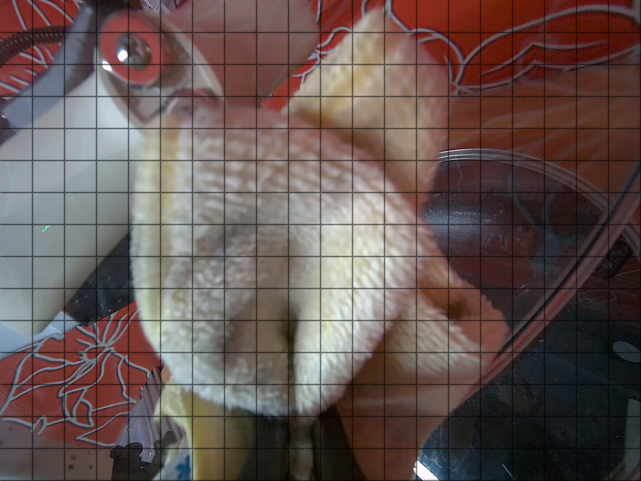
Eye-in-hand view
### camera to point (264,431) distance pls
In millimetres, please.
68

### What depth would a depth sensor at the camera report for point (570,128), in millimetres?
335

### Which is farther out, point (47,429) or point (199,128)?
point (47,429)

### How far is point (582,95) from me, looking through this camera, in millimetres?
343

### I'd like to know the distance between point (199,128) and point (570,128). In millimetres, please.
436

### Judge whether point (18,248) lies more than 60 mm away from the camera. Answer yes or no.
Yes

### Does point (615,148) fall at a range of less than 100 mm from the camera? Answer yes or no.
No

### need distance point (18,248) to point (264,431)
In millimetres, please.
104

